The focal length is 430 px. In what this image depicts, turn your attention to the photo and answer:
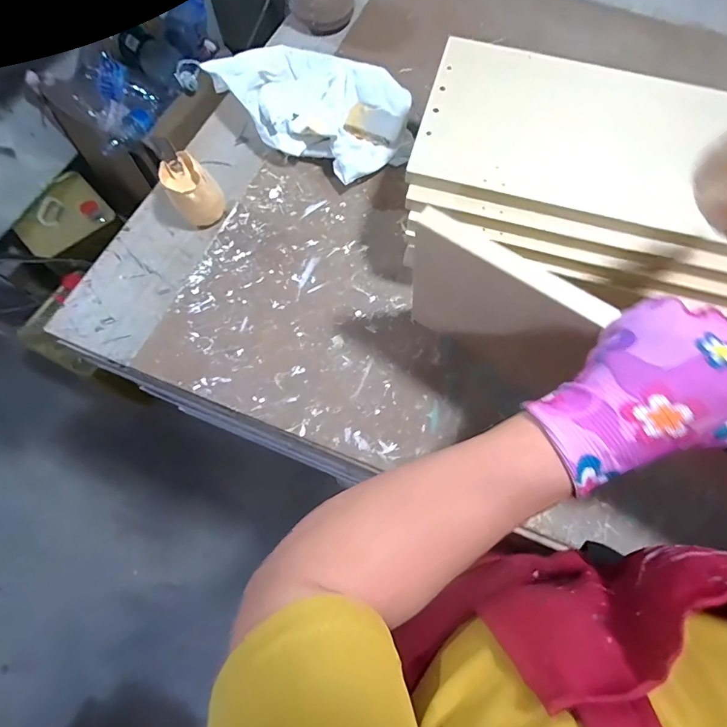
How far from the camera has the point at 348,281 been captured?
0.507 meters

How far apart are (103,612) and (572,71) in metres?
1.627

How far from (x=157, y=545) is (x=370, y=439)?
1192mm

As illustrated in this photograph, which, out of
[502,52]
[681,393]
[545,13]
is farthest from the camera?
[545,13]

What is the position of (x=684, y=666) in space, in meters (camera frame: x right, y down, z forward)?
(0.139, 0.130, 0.183)

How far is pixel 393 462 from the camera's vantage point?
435 mm

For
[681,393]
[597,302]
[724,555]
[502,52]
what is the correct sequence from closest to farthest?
[724,555] < [681,393] < [597,302] < [502,52]

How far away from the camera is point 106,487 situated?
134.3 centimetres

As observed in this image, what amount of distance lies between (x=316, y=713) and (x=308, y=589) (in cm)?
6.3

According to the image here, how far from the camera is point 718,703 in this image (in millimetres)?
166

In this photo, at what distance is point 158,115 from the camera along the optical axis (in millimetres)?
1185

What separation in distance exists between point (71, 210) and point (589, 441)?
1611 mm

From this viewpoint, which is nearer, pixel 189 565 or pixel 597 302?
pixel 597 302

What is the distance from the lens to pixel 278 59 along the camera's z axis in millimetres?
613

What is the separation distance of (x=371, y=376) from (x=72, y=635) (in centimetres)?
135.8

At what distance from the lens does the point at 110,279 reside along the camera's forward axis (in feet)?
1.714

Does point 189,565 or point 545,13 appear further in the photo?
point 189,565

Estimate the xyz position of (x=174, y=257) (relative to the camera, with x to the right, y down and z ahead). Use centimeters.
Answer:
(-22.8, -13.0, 52.9)

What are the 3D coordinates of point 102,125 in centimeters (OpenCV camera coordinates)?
(-70.7, -65.0, 118.5)

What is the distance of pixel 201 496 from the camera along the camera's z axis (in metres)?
1.361

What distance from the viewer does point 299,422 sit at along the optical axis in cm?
45.1

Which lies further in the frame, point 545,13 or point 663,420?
point 545,13

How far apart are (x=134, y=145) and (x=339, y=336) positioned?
3.574ft
